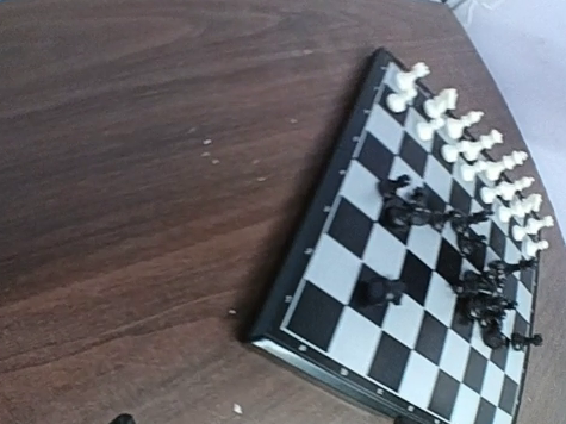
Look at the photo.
Prompt: Work out how far the spot at (196, 307) is from the camera's viewpoint. Reply in plain English.
Response: Around 20.2 cm.

Prompt: Check whether the spot at (423, 330) lies at a greater depth than the spot at (137, 198). Yes or no?
Response: Yes.

Prompt: Which is nearer in depth, the spot at (50, 247) or the spot at (63, 14)? Reply in plain English.
Response: The spot at (50, 247) is closest.

Prompt: dist the spot at (67, 57) to the spot at (503, 108)? Reply in plain English.
Response: Somewhere around 51.4 cm.

Prompt: What is the direct line distance between the spot at (63, 14) and the spot at (137, 198)? Reply in plain English.
Response: Around 13.6 cm, point to point.

Prompt: At what distance from the camera does the spot at (67, 57) appear? Reply in plain English.
Response: The depth is 20.5 cm.

Prompt: quick q: the spot at (503, 108) under 22 cm from the cam? Yes or no?
Response: No.

Prompt: Report the point-to-point distance between the spot at (50, 247) and the spot at (423, 330). Reply in plain English.
Response: The distance is about 23.5 cm.

